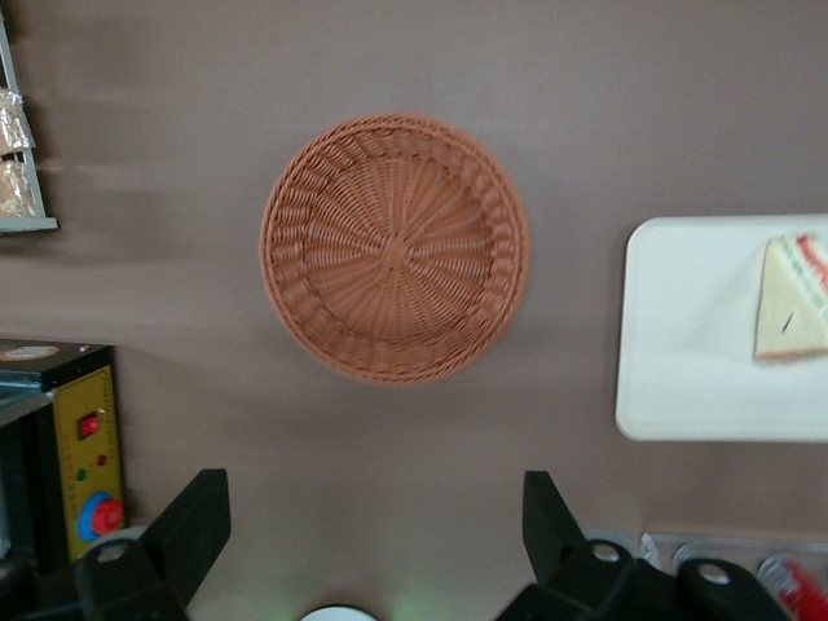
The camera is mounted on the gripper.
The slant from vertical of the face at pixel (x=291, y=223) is 37°.
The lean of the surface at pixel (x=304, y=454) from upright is 90°.
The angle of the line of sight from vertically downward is 11°.
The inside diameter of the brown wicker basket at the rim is 275 millimeters.
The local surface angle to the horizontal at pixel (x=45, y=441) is 67°.
